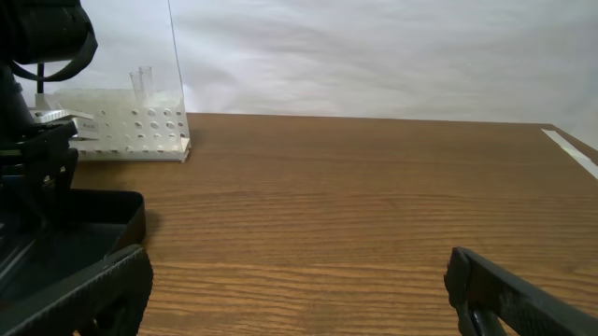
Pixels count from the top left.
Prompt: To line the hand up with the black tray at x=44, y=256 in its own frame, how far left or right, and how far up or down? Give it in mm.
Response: 255 to the left, 144 down

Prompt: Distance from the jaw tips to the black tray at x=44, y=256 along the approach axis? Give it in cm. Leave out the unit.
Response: 14.8

